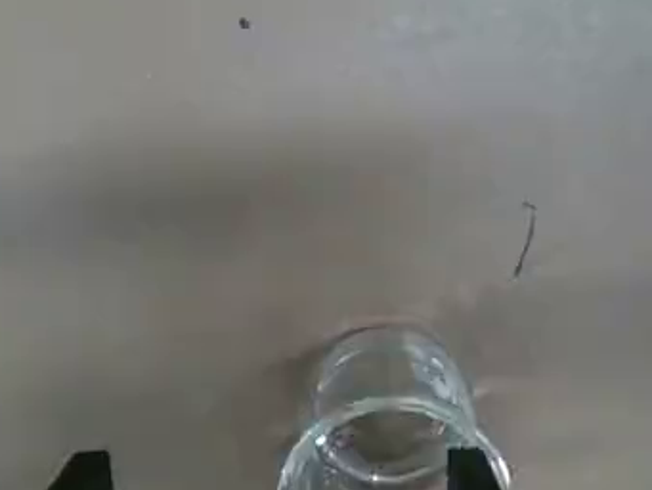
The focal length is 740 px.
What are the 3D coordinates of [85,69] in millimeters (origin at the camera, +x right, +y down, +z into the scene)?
(-66, -48, 202)

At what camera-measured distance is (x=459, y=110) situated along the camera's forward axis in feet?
0.65

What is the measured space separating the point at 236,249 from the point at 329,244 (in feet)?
0.09

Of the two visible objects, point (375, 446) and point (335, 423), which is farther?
point (375, 446)

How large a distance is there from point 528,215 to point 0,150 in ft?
0.49

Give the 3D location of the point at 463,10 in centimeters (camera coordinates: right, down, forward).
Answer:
(3.7, -6.2, 19.4)

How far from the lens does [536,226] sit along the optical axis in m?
0.20

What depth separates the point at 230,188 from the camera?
8.13 inches

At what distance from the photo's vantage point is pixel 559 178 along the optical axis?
0.661 ft

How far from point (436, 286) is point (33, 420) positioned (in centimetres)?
12.6

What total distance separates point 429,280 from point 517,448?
56 mm

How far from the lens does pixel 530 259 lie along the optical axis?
206 millimetres

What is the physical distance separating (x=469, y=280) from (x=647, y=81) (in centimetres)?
7.2

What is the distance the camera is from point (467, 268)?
0.682 feet

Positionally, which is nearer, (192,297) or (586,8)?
(586,8)

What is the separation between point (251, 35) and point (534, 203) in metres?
0.09

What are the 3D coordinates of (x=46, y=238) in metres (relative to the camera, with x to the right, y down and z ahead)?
(-0.080, -0.002, 0.212)

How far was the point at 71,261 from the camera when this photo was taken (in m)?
0.21

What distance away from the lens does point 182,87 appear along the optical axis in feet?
0.66

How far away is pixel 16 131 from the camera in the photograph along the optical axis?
206 mm
